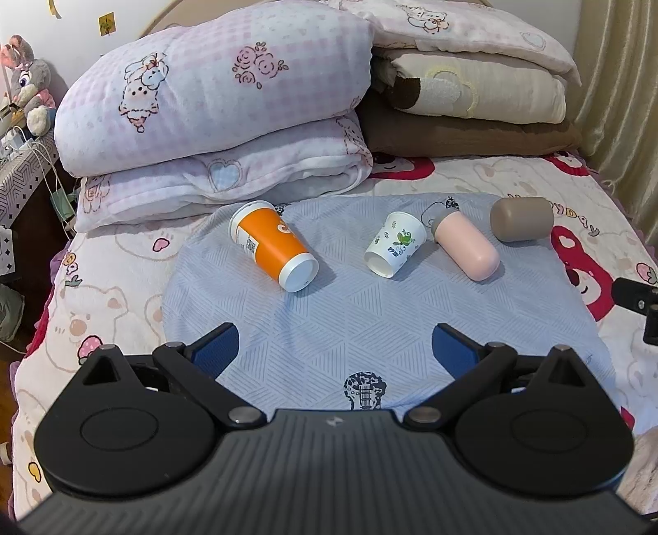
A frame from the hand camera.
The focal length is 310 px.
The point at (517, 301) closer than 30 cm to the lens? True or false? False
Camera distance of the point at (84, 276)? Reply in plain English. The camera is 47.4 cm from the point at (84, 276).
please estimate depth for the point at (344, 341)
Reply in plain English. 38.5 cm.
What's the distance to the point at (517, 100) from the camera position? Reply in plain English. The depth is 55.6 cm.
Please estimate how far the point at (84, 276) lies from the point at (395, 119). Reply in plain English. They're about 74.6 cm apart.
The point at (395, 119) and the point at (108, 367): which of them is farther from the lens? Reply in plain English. The point at (395, 119) lies farther out.
